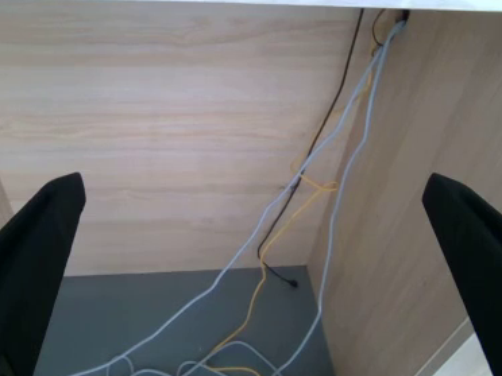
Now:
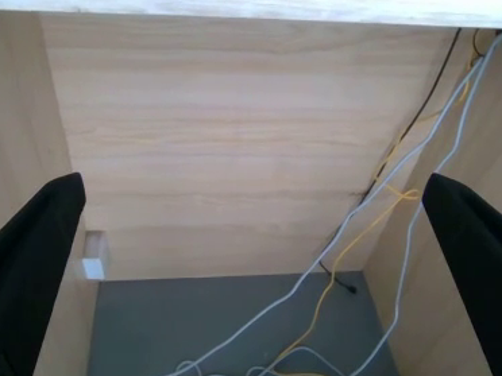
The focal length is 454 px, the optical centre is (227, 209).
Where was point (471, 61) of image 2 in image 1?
[372, 51]
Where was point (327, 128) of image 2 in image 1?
[244, 121]
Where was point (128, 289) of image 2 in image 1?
[70, 283]
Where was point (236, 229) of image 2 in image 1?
[170, 224]
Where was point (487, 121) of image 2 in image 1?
[391, 112]
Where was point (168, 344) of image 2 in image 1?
[103, 337]
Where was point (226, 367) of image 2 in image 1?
[157, 361]
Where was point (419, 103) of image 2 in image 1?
[333, 95]
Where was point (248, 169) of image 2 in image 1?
[171, 162]
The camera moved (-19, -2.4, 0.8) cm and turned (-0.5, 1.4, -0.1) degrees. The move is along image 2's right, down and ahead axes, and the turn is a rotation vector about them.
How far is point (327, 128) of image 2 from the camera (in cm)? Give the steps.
In image 1: (244, 121)
Lens distortion: small
Corrected for the turn = (244, 121) rotated by (0.5, -1.4, 0.1) degrees = (233, 117)
Shift in x = 233 - 327 = -94 px
Pixels from centre = 233 - 227 = 6 px
Depth = (focal length * move right - pixels from centre * move ahead) / shift = (454 * (-19) - 6 * 0.8) / (-94) = (-8626 - 4.8) / (-94) = -8630.8 / (-94) = 91.8 cm
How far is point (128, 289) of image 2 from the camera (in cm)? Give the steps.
In image 1: (70, 283)
Lens distortion: small
Corrected for the turn = (70, 283) rotated by (0.5, -1.4, 0.1) degrees = (58, 279)
Shift in x = 58 - 128 = -70 px
Pixels from centre = 58 - 227 = -169 px
Depth = (focal length * move right - pixels from centre * move ahead) / shift = (454 * (-19) - (-169) * 0.8) / (-70) = (-8626 - (-135.2)) / (-70) = -8490.8 / (-70) = 121.3 cm
